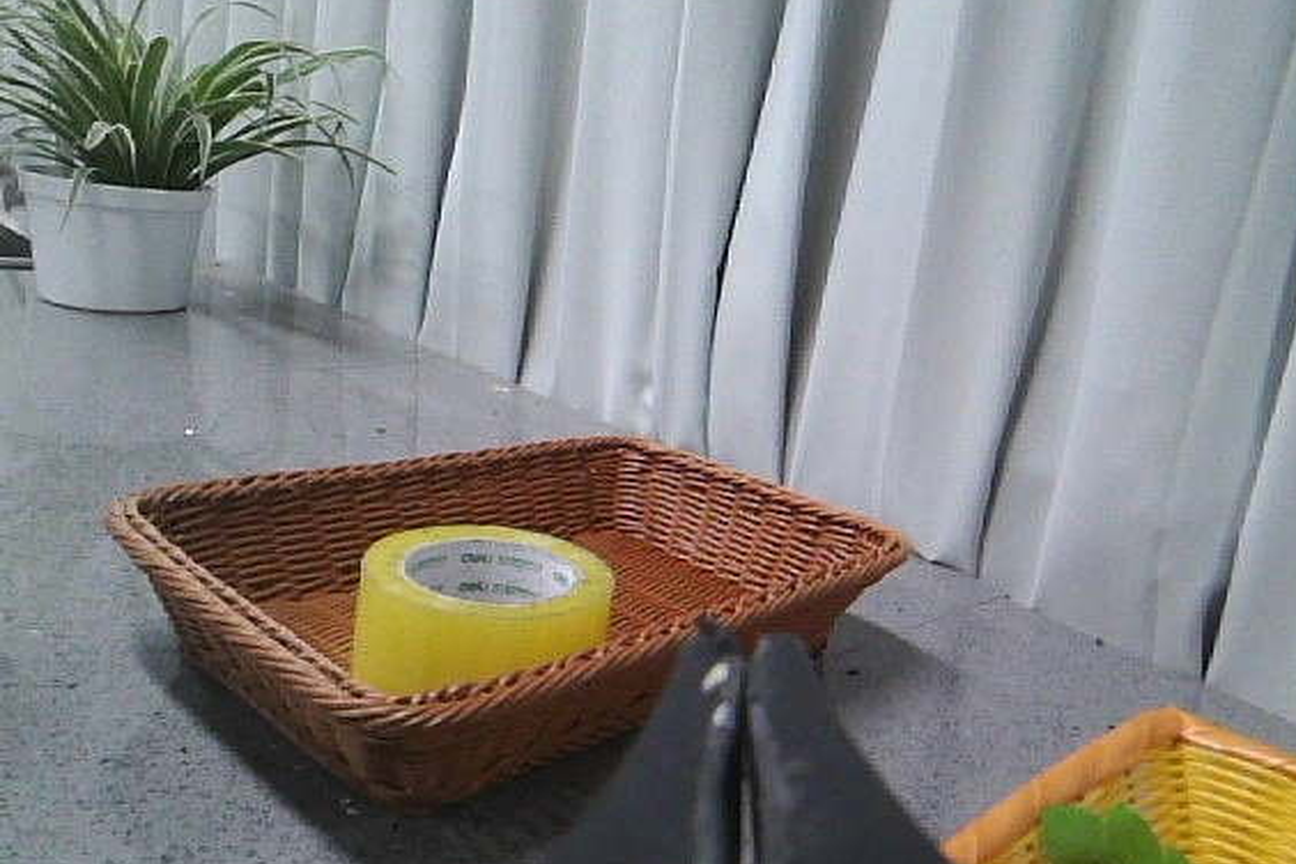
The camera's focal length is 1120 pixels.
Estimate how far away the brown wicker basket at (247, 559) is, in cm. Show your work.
Physical size ≈ 31.6 cm
Edge pixels: (191, 660), (876, 581)
Apparent size = sqrt((876 - 191)^2 + (660 - 581)^2) = 690 px
Depth = focal length * physical size / apparent size = 1120 * 31.6 / 690 = 51.3 cm
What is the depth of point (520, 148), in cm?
107.9
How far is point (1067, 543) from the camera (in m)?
0.71
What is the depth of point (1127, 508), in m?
0.67
